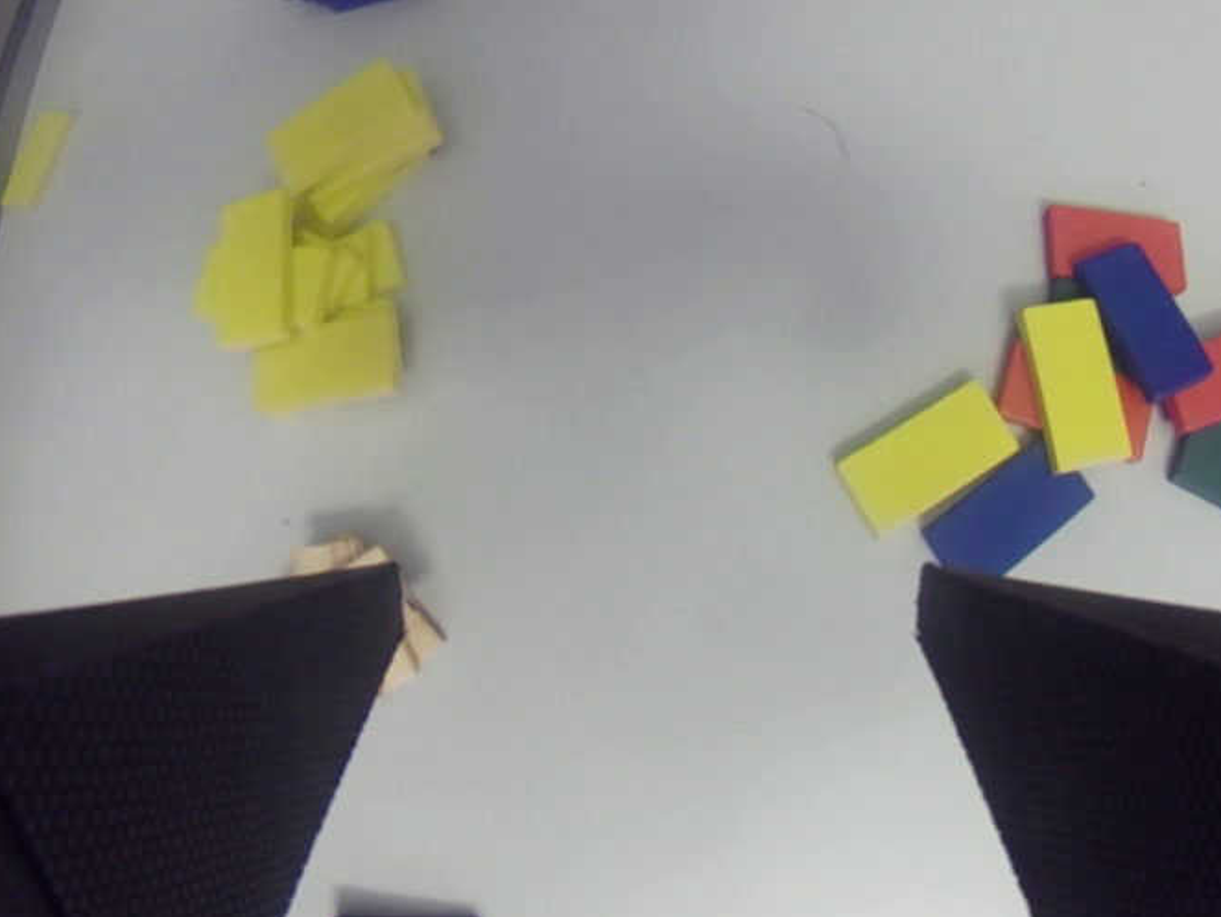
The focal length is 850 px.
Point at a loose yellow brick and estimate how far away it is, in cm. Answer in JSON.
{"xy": [924, 454], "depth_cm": 19.7}
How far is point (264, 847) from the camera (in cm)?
7.0
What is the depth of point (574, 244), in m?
0.226
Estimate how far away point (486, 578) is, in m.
0.204
